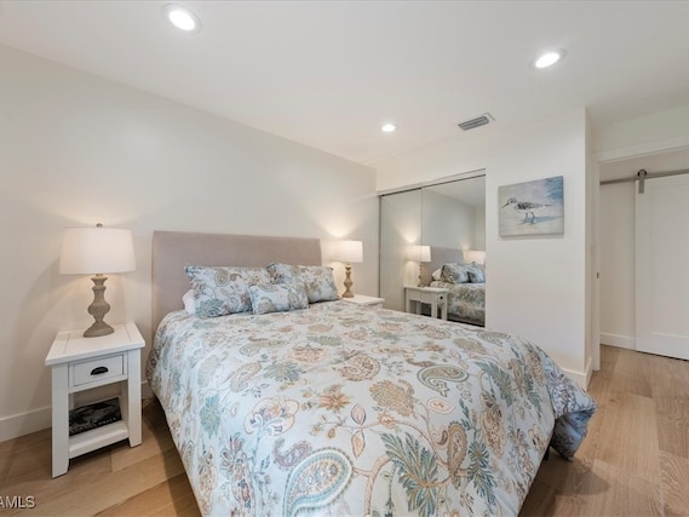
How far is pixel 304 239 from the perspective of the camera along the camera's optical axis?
3.16 metres

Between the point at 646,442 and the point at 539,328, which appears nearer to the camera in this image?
the point at 646,442

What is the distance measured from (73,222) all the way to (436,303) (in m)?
3.35

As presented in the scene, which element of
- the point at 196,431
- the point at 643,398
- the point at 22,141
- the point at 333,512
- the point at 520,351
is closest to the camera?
the point at 333,512

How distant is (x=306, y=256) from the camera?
3.12m

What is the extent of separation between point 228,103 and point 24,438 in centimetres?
266

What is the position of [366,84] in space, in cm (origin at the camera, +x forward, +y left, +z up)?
(211, -16, 127)

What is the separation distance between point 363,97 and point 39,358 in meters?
2.88

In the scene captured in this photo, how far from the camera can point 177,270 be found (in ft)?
7.48

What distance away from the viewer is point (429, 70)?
1961 millimetres

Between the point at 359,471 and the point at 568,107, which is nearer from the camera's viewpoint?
the point at 359,471

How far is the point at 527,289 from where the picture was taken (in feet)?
8.79

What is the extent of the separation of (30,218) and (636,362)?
5.40m

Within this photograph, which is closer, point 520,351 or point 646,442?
point 520,351

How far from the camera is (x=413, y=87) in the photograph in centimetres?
216

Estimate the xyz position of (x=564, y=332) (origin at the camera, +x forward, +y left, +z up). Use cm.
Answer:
(249, -186, -62)

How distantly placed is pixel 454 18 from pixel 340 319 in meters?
1.83

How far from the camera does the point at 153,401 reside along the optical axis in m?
2.18

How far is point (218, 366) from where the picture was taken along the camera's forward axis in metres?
1.22

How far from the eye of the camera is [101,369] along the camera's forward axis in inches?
62.3

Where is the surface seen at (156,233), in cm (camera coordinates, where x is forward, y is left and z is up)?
(223, 146, 20)

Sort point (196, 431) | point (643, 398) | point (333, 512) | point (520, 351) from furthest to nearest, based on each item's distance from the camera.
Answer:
point (643, 398), point (520, 351), point (196, 431), point (333, 512)

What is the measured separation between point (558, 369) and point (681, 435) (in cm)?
114
